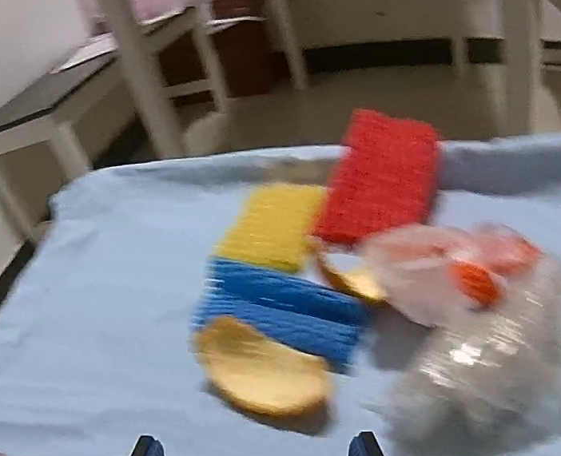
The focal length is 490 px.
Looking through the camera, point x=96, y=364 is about 266 millimetres away.
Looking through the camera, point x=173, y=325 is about 280 millimetres away.
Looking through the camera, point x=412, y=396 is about 173 millimetres away.
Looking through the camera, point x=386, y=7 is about 1700 millimetres away.
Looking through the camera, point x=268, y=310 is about 252 millimetres away.
